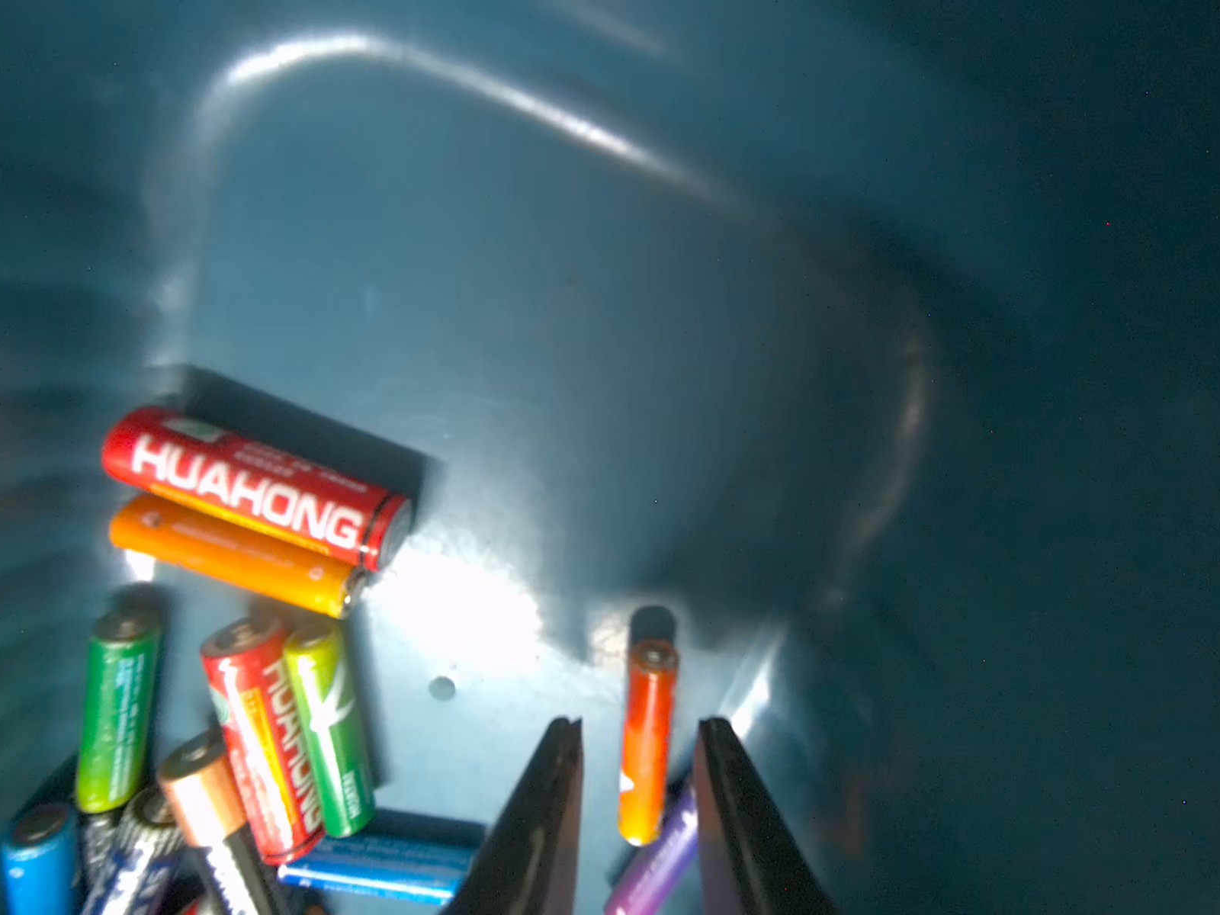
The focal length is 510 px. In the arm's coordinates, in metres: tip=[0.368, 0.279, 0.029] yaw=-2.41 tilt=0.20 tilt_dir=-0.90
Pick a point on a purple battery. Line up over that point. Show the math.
Purple battery: at (653, 871)
Spot straight below the gripper: (628, 702)
Gap right in the picture ≈ 0.007 m
Gap up in the picture ≈ -0.046 m
Picture right, in the arm's axes = (cos(yaw), sin(yaw)) = (cos(-2.41), sin(-2.41)) = (-0.744, -0.668)
Picture up, in the arm's axes = (-sin(yaw), cos(yaw)) = (0.668, -0.744)
Move = gap right × picture right + gap up × picture up = 0.007 × (-0.744, -0.668) + (-0.046) × (0.668, -0.744) = (-0.036, 0.030) m
Goal = tip + move = (0.368, 0.279) + (-0.036, 0.030) = (0.332, 0.309) m
Length of the move = √((-0.036)² + 0.030²) = 0.047 m
Lined up to begin with (within 0.02 m)? 0.047 ≥ 0.02, so no
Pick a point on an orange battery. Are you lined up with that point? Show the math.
Orange battery: at (161, 528)
Spot straight below the gripper: (628, 702)
Gap right in the picture ≈ -0.085 m
Gap up in the picture ≈ 0.037 m
Picture right, in the arm's axes = (cos(yaw), sin(yaw)) = (cos(-2.41), sin(-2.41)) = (-0.744, -0.668)
Picture up, in the arm's axes = (-sin(yaw), cos(yaw)) = (0.668, -0.744)
Move = gap right × picture right + gap up × picture up = -0.085 × (-0.744, -0.668) + 0.037 × (0.668, -0.744) = (0.088, 0.029) m
Goal = tip + move = (0.368, 0.279) + (0.088, 0.029) = (0.456, 0.308) m
Length of the move = √(0.088² + 0.029²) = 0.093 m
Lined up (within 0.02 m)? 0.093 ≥ 0.02, so no
